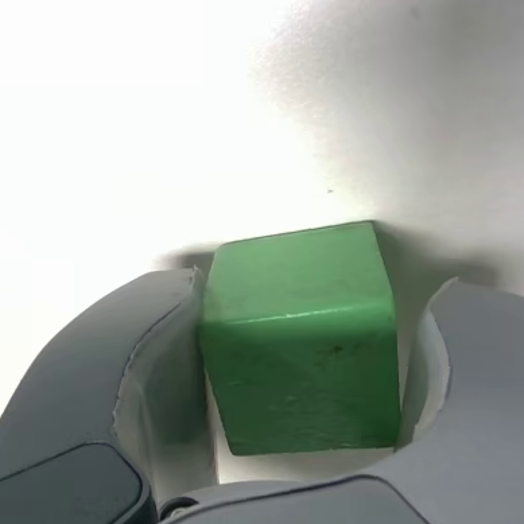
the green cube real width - 0.039m
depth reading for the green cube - 0.106m
